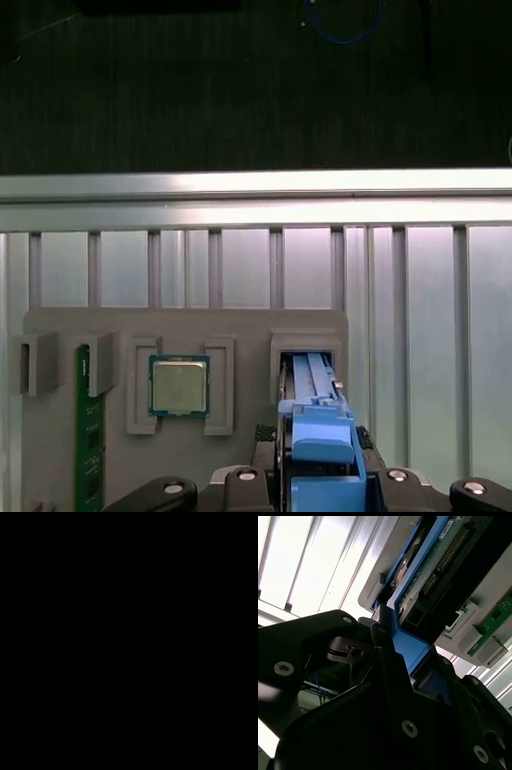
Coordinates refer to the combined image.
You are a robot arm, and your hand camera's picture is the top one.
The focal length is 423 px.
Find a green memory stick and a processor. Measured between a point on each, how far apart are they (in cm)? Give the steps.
Green memory stick: at (83, 426), depth ~ 24.3 cm
Processor: at (179, 387), depth ~ 25.2 cm
Difference in the image plane ~ 5.8 cm
Depth difference = 25.2 - 24.3 = 0.9 cm
Straight-line distance = sqrt(difference in the image plane**2 + depth difference**2) = sqrt(5.8**2 + 0.9**2) = 5.9 cm
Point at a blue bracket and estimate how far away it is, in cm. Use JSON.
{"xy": [318, 435], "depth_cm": 11.7}
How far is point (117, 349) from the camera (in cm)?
26.2
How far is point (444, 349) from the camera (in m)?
0.27
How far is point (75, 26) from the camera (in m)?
1.08
